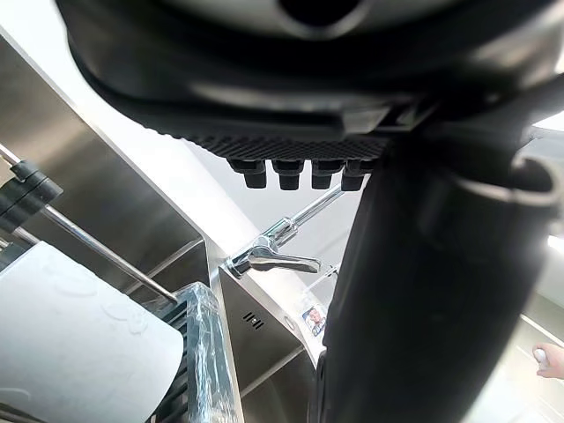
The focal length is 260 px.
The spot at x=285, y=229: how much farther than the spot at x=338, y=112? (Unit: cm) Reply in plain English.
Answer: It's 43.4 cm deeper.
The spot at x=289, y=146 and the spot at x=99, y=197: distance? (Unit: cm) Reply in plain English.
Answer: Roughly 40.2 cm in a straight line.
How much distance lies between the spot at x=281, y=156 and the spot at x=285, y=229, point to point? (Unit: cm) Reply in plain English.
Answer: ~40.8 cm
Who's farther from the camera here, the spot at x=419, y=119 or the spot at x=281, y=156? Reply in plain English.
Answer: The spot at x=281, y=156 is farther.
please estimate depth for the spot at x=289, y=146
(Unit: cm) Reply in plain English.
Answer: The spot at x=289, y=146 sits about 6.4 cm away.
The spot at x=271, y=261 — depth? (Unit: cm) Reply in plain English.
Answer: The spot at x=271, y=261 sits about 42.8 cm away.
How far back from the lens is the spot at x=99, y=197? (Unit: cm) Reply in plain English.
Answer: Roughly 36.1 cm from the viewpoint.
